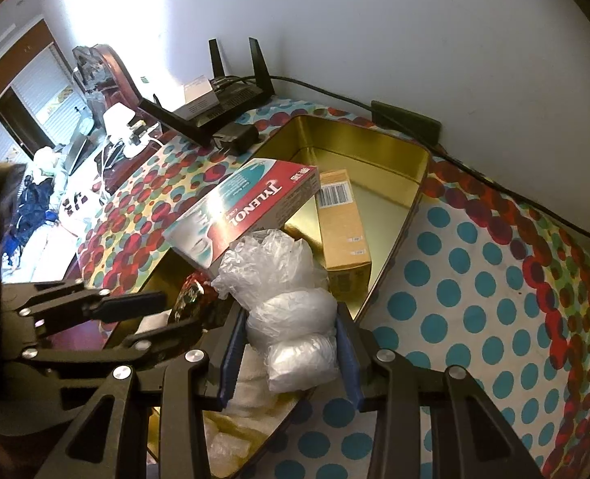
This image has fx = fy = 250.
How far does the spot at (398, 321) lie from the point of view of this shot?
About 17.4 cm.

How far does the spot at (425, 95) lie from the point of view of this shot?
About 22.7 cm.

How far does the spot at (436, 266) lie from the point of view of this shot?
About 18.9 cm.

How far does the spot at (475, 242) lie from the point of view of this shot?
About 19.0 cm.

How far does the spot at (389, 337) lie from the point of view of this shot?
About 17.0 cm.

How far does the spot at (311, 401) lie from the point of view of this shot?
About 15.7 cm.

